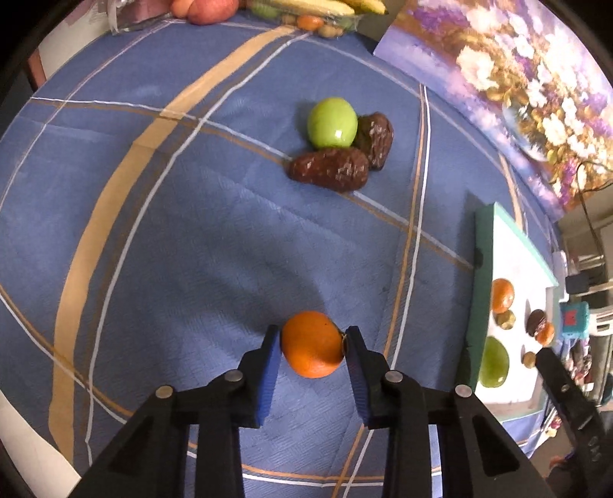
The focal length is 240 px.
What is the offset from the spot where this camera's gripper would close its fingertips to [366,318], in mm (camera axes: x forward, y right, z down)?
(26, 39, -1)

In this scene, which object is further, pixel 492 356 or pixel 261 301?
pixel 492 356

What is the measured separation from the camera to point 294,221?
15.4 centimetres

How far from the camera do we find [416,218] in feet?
0.616

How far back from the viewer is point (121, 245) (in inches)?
4.59

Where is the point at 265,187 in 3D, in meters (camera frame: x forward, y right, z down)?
(0.152, -0.031, -0.056)

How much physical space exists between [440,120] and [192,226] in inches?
13.04

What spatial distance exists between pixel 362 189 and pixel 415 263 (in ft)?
0.242

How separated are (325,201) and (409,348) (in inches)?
5.02

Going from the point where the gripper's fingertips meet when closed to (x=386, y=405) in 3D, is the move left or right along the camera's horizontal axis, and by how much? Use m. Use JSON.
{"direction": "right", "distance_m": 0.025}

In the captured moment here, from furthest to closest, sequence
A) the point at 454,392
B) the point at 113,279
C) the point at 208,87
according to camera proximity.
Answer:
1. the point at 208,87
2. the point at 113,279
3. the point at 454,392

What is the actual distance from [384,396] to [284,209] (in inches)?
4.97

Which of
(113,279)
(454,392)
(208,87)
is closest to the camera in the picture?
(454,392)

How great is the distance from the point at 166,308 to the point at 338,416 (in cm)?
13.1

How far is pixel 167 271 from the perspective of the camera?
0.124 m

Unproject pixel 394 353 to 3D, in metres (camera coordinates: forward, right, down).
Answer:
(0.158, 0.062, 0.061)

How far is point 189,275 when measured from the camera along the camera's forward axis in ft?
0.420

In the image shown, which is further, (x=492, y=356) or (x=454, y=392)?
(x=492, y=356)

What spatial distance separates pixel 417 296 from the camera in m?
0.173

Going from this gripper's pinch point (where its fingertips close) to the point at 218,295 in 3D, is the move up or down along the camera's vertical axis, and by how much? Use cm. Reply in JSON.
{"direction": "up", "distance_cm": 1.9}

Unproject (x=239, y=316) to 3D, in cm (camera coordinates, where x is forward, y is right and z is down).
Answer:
(13.3, -4.2, 2.8)

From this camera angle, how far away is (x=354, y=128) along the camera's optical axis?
155 millimetres

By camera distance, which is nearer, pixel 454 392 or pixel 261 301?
pixel 454 392

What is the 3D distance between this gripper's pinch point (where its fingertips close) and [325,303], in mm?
25

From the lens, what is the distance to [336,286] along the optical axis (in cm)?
15.4

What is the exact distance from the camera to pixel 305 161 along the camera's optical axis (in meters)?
0.147

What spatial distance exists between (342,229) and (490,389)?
0.249 metres
